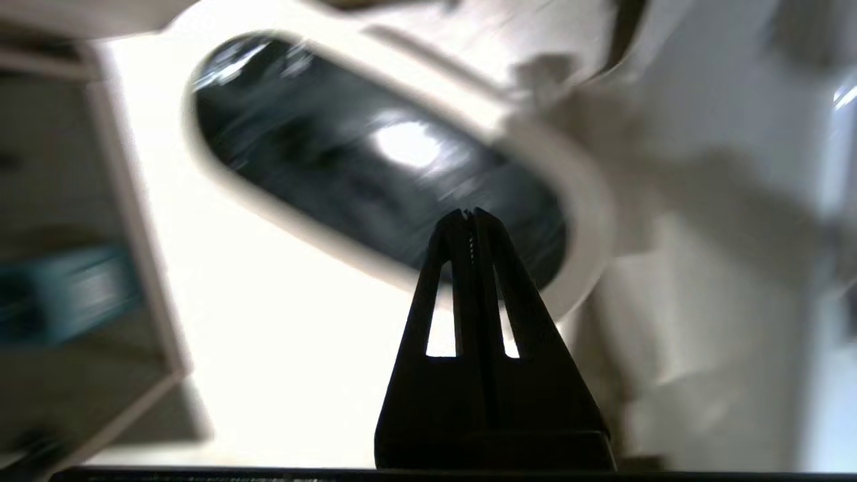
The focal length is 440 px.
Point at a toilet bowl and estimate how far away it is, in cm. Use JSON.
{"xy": [346, 132], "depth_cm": 33.8}
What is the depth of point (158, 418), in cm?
70.3
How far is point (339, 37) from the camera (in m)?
0.299
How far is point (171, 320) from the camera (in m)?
0.665
